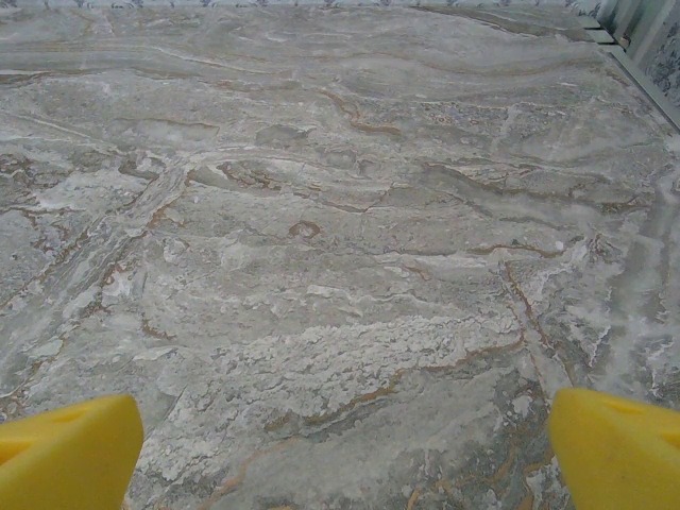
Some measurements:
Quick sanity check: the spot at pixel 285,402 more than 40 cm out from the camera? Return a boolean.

false

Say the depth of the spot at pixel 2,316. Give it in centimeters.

16.8 cm

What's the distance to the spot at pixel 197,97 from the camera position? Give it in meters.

0.266 m

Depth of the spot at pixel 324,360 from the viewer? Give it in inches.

6.3 in

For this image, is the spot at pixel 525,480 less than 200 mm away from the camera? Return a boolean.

true

